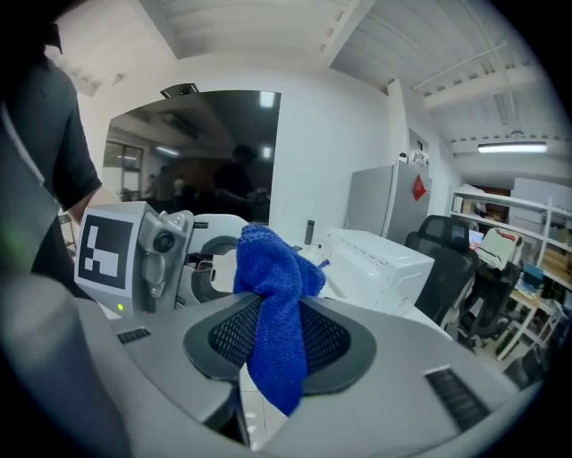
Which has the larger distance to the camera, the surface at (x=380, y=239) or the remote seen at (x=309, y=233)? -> The remote seen at (x=309, y=233).
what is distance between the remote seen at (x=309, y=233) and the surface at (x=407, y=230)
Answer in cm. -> Approximately 80.2 cm.
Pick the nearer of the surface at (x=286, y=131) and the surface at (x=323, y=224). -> The surface at (x=286, y=131).
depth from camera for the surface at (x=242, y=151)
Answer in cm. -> Approximately 57.9 cm.
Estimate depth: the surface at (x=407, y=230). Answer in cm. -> Approximately 79.7 cm.
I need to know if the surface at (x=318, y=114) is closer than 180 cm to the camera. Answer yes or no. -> Yes.
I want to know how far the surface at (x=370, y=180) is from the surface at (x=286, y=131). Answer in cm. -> Approximately 82.6 cm.
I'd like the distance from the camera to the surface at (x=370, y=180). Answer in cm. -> Approximately 95.4 cm.
